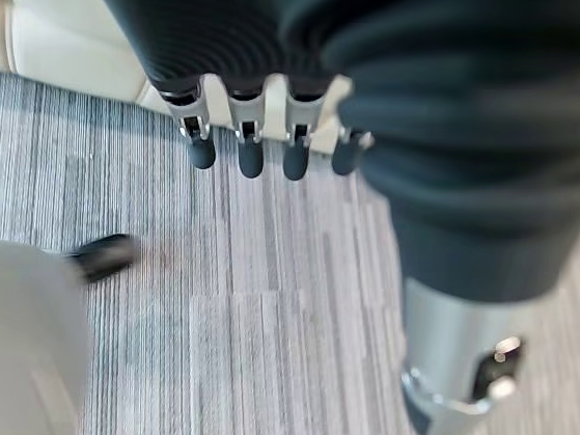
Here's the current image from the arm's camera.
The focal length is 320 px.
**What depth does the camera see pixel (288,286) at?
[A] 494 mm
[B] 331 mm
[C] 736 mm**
[C] 736 mm

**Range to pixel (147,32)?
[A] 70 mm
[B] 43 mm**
[A] 70 mm

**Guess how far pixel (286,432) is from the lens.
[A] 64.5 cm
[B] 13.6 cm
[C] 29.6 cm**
[A] 64.5 cm

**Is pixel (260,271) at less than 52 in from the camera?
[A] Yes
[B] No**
[A] Yes

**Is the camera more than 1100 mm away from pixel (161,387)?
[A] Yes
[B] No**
[B] No

